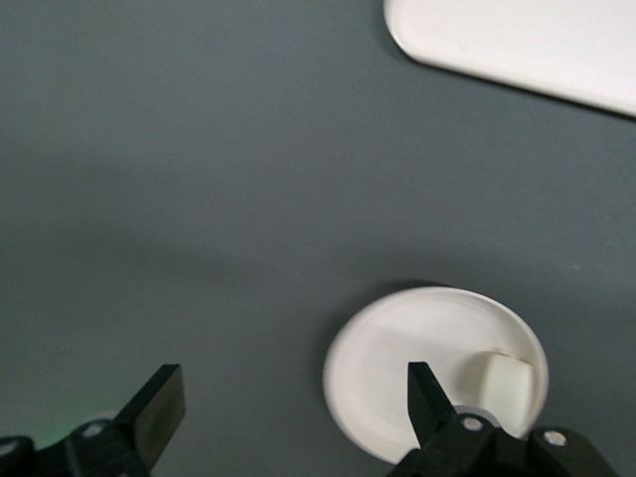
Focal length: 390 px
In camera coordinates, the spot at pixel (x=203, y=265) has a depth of 36.9 centimetres.
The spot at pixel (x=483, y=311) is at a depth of 34.8 centimetres.
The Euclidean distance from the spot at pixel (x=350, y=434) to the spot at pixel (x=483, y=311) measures 17.7 centimetres.
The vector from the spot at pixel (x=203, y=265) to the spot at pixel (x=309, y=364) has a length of 14.5 centimetres.
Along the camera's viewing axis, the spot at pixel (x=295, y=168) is 33.4 centimetres out.
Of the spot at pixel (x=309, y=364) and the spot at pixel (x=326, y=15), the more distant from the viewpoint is the spot at pixel (x=309, y=364).
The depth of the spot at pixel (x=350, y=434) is 37.9 centimetres.
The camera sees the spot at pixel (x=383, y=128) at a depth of 31.9 centimetres.
